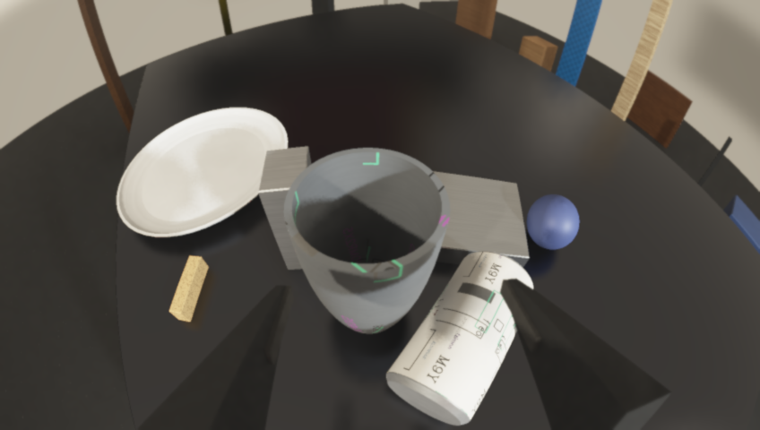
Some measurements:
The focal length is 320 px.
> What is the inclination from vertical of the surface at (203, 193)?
90 deg
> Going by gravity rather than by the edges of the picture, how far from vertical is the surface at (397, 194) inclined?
2 deg
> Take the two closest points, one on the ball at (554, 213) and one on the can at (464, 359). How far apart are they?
69 mm
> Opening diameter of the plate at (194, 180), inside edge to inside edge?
244 mm
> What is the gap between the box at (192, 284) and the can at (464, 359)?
183 mm
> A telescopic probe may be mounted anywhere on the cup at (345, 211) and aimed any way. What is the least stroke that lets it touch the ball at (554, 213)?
133 mm
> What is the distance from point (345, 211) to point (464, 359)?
131 mm
